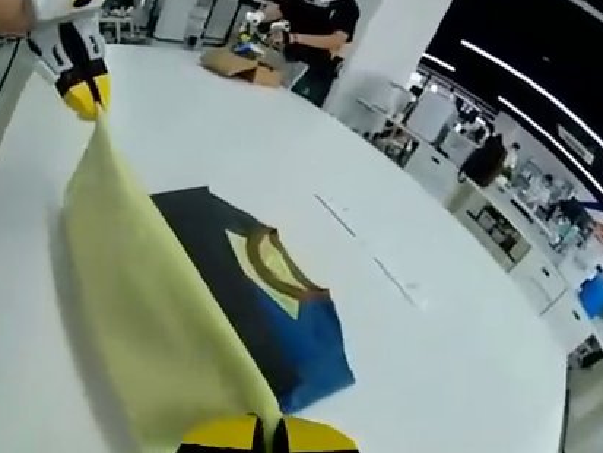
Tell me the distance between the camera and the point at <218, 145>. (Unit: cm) Around 61 cm.
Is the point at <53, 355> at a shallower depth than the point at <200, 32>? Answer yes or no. yes
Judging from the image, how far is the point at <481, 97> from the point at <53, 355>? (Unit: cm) I get 645 cm.
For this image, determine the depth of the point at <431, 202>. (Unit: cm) Close to 94 cm.
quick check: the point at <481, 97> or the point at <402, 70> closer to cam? That's the point at <402, 70>.
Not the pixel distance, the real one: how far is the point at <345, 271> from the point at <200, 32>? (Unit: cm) It's about 591 cm.
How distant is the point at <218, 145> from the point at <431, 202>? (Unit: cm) About 68 cm apart.
